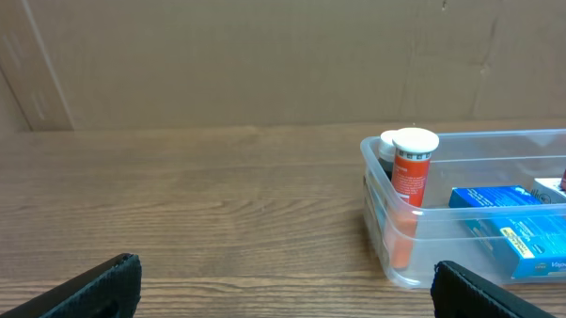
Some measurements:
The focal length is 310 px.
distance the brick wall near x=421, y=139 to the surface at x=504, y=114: Not visible.
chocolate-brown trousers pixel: Can't see any chocolate-brown trousers.
distance between the surface at x=548, y=208 and the brown cardboard wall near x=265, y=58: 469 mm.
